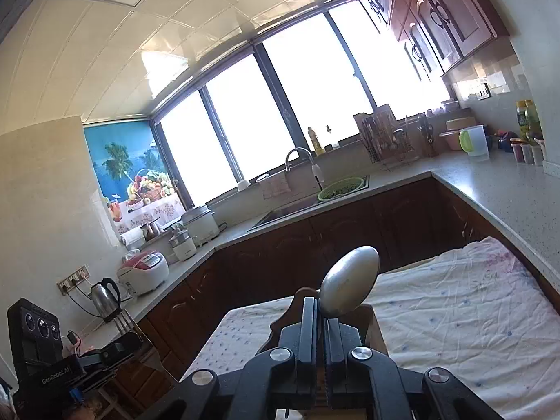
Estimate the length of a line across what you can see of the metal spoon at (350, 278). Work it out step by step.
Real span ≈ 3.7 cm
Edge pixels: (324, 316), (373, 247)
Span in the image = sqrt((373 - 324)^2 + (316 - 247)^2) = 85 px
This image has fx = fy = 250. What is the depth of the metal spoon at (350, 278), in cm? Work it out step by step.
Distance = focal length * real span / span in the image = 250 * 3.7 / 85 = 10.9 cm
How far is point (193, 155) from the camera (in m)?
2.015
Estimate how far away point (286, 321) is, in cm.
29.6
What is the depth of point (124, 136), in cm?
156.7
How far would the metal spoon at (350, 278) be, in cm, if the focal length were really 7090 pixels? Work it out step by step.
Distance = focal length * real span / span in the image = 7090 * 3.7 / 85 = 308.6 cm
